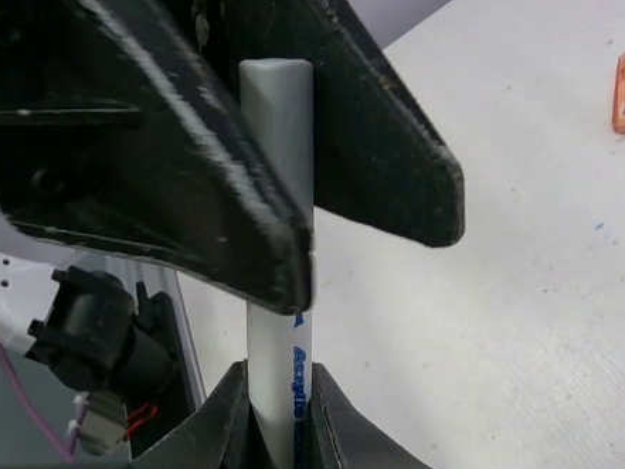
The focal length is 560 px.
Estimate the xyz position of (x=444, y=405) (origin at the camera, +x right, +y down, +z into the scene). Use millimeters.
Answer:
(94, 122, 393)

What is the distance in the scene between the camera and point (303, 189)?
9.3 centimetres

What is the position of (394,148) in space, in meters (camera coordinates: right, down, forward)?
(0.012, -0.013, 0.087)

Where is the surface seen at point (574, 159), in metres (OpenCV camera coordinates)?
(0.211, -0.060, 0.463)

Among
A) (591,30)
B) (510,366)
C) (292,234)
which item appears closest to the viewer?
(292,234)

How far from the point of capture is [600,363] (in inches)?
14.29

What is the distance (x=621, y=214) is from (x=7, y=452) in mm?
628

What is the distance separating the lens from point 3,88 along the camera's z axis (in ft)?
0.345

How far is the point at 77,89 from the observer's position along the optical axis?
3.59 inches

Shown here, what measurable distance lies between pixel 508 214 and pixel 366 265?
0.125m

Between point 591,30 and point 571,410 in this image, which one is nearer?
point 571,410

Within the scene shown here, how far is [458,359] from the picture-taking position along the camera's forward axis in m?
0.410

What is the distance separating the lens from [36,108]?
0.104 metres

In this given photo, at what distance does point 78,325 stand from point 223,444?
37.6 cm

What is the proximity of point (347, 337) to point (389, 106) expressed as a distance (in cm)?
39.4

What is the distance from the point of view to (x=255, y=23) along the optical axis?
0.098 metres

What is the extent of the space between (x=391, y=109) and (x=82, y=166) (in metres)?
0.058

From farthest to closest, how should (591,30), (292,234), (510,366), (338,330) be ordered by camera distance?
(591,30)
(338,330)
(510,366)
(292,234)

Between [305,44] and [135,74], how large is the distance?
31 mm

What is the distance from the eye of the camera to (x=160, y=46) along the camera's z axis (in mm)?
74

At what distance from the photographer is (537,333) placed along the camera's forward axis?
39.4 centimetres

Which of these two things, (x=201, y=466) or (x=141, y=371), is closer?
(x=201, y=466)

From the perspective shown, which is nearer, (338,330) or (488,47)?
(338,330)
